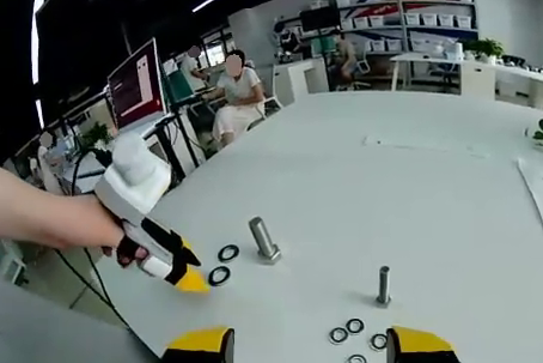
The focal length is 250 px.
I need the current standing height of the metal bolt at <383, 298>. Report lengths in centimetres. I'd say 5.8 centimeters.
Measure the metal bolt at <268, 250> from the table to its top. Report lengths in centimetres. It stands 6.6 centimeters high.
